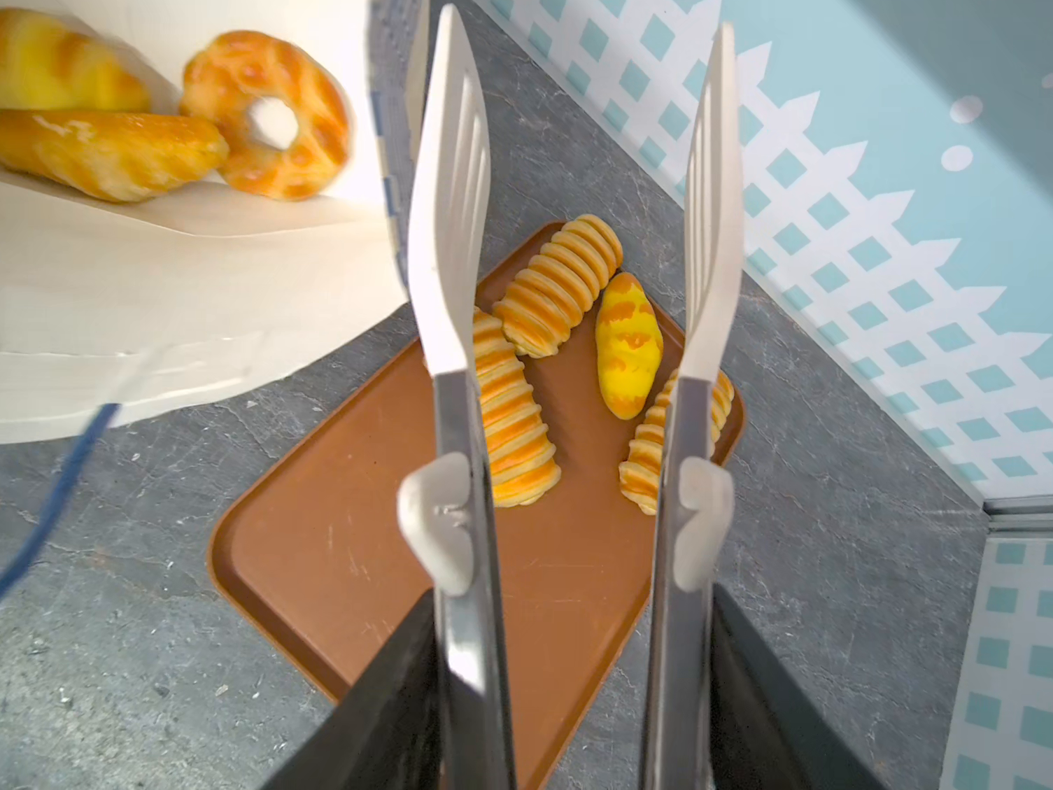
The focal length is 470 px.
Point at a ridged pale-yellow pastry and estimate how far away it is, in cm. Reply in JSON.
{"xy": [553, 292], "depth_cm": 39.6}
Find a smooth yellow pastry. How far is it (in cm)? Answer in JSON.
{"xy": [119, 155], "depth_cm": 28.3}
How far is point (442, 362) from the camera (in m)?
0.086
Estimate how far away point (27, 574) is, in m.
0.270
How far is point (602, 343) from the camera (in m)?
0.421
